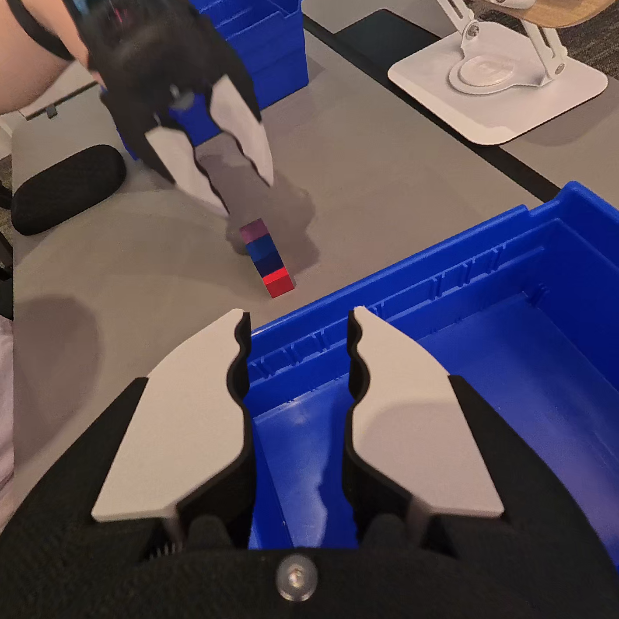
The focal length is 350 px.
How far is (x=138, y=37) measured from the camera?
16.5 centimetres

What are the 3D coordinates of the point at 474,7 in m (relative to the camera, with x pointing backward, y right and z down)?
(-1.884, 0.812, -1.486)

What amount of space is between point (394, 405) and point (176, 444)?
5.0 cm

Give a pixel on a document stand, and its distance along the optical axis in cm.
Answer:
(496, 93), 44.8 cm

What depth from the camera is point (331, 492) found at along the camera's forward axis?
25.8 centimetres

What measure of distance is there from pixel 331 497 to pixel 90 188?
52.6 centimetres

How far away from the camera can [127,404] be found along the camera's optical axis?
0.272ft

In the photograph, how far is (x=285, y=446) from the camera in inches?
11.11

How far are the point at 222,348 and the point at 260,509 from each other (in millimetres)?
179

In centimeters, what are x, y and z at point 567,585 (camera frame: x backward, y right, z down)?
(-5.1, 3.8, 4.2)

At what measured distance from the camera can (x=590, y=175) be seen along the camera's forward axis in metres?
0.36

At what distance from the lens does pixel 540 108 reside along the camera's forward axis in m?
0.42

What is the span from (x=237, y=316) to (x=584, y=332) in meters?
0.27

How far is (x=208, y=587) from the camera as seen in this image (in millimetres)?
46

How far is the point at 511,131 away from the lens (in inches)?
16.13

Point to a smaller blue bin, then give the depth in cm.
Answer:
(259, 25), 46.5 cm

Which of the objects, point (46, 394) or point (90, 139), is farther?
point (90, 139)

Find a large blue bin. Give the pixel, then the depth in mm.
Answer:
(564, 320), 279 mm
